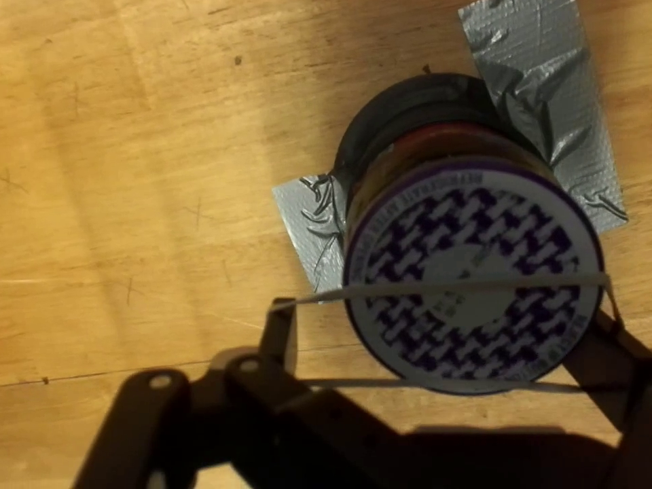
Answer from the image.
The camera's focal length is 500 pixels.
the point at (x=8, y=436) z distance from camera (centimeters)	34.7
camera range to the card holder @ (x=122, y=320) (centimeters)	Not visible
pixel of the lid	(x=473, y=223)
